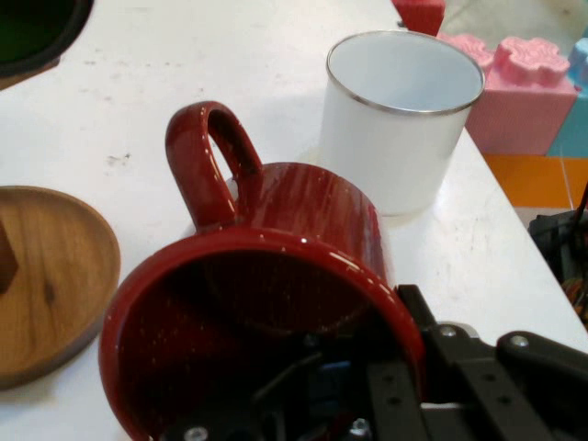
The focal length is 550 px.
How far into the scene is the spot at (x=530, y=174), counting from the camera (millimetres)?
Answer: Estimated at 1222 mm.
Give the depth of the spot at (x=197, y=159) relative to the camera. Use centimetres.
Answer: Looks like 14.2 cm.
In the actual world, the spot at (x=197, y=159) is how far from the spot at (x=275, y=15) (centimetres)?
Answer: Roughly 54.5 cm.
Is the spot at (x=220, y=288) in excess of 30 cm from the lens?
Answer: No.
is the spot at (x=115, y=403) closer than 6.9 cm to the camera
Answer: No.
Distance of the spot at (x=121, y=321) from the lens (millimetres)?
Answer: 139 mm.
